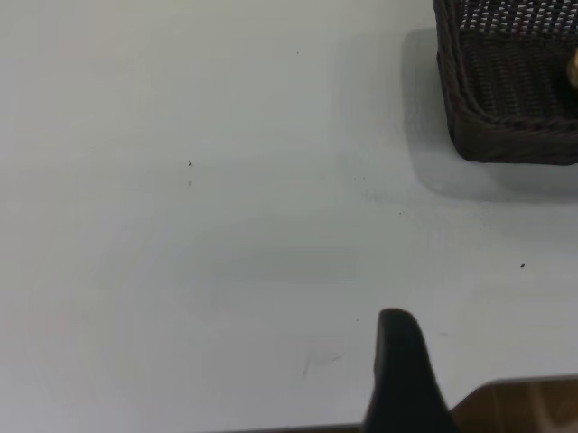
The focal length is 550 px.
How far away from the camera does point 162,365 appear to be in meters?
0.422

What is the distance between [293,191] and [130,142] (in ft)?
0.520

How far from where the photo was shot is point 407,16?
0.584 m

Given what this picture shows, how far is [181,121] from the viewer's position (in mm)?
524

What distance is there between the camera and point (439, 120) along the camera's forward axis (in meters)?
0.525

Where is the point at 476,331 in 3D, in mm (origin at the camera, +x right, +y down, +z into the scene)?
(141, 85, 434)

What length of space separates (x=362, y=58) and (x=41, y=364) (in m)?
0.402

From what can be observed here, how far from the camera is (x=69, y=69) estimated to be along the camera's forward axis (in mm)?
552

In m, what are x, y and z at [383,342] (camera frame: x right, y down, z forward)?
(0.017, 0.023, 0.108)

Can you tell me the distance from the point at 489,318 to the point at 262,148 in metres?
0.244

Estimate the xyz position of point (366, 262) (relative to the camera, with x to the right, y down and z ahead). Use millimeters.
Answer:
(59, 33, 460)

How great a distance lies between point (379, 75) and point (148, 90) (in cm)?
22.7

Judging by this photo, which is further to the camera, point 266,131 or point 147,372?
point 266,131

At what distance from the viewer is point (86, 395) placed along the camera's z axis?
41.3 centimetres

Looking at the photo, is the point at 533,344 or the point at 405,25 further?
the point at 405,25

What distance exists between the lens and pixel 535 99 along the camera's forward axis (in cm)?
51.8

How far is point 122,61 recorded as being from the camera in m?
0.556

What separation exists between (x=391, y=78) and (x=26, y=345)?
0.402m

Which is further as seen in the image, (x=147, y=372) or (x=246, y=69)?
(x=246, y=69)

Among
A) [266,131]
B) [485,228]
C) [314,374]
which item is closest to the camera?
[314,374]

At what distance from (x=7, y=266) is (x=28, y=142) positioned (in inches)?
4.82

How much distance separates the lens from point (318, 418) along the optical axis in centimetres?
40.6

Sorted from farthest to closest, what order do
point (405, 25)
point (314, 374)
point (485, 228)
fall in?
point (405, 25), point (485, 228), point (314, 374)
